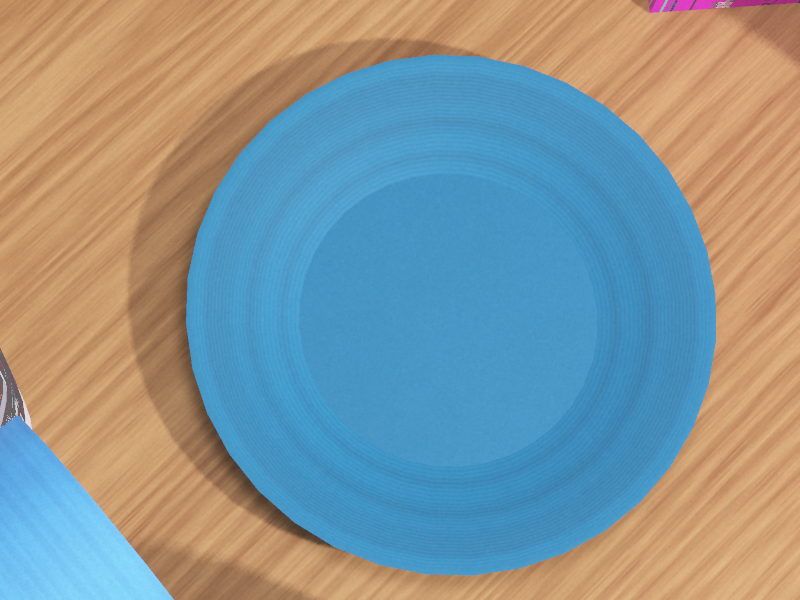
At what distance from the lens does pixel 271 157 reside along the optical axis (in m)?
1.01

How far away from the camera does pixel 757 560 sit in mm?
1009

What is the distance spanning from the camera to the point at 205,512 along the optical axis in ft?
3.27

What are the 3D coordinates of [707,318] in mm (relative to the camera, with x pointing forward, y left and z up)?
(1006, -128, -8)

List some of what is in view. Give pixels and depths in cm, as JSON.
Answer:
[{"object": "plate", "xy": [451, 315], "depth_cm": 101.8}]

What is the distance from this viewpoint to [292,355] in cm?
100.7

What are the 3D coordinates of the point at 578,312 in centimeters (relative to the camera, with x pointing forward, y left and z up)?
(102.2, -7.5, -0.5)

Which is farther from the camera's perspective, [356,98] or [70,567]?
[356,98]

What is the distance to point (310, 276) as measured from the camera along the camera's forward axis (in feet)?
3.34

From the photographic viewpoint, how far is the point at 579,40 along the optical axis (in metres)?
1.05

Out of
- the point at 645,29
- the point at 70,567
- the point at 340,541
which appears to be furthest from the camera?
the point at 645,29

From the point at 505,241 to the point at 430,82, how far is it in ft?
0.24

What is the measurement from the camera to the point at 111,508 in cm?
99.4

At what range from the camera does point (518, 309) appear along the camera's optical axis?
40.16 inches

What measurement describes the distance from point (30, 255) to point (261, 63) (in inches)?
5.07

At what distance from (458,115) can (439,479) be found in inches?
6.10

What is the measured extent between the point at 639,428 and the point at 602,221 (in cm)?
9.1

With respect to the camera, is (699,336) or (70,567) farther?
(699,336)
